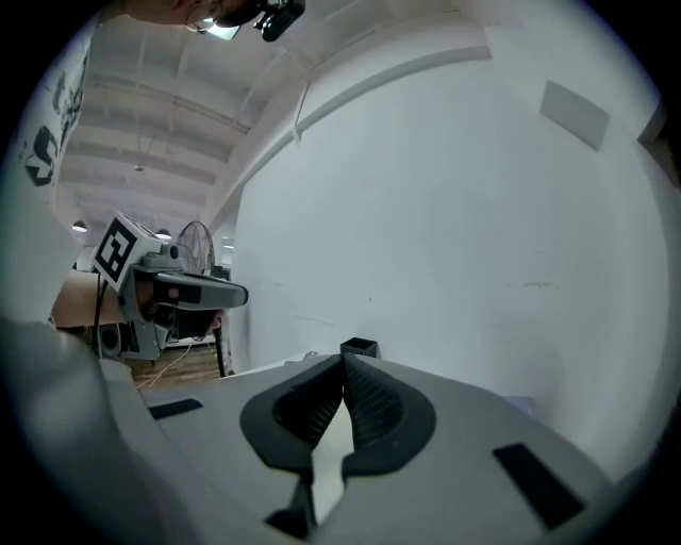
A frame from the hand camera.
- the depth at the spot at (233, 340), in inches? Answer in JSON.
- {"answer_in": 57.6}
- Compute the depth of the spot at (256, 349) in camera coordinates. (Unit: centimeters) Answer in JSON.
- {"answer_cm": 108.5}
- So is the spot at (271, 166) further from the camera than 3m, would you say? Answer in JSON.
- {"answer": false}
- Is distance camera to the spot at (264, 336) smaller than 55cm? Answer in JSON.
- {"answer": false}
